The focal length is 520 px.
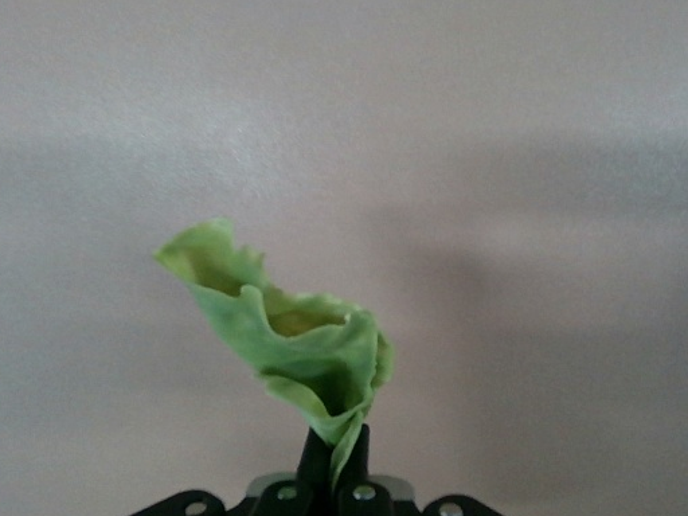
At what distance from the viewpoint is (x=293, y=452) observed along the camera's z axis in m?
0.266

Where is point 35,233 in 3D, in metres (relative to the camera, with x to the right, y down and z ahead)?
(-0.151, -0.012, 0.263)

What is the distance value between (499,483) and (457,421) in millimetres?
40

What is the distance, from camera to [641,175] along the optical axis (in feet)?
0.721

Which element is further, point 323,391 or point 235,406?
point 235,406

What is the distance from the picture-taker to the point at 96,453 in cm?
28.2

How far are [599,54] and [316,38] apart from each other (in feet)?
0.394

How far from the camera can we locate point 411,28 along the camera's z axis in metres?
0.222

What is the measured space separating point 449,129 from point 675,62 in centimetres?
9.7

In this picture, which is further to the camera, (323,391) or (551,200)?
(551,200)

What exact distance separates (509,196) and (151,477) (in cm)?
23.5

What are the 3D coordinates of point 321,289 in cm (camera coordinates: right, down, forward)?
(-1.0, 1.5, 24.7)

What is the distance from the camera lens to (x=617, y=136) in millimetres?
218

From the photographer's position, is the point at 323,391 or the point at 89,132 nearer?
the point at 323,391

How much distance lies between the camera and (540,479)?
9.87 inches

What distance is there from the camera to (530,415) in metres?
0.245

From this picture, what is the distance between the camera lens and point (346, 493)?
0.385 feet

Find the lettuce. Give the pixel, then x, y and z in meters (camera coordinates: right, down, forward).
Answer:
(290, 344), at (-0.013, 0.021, 0.127)
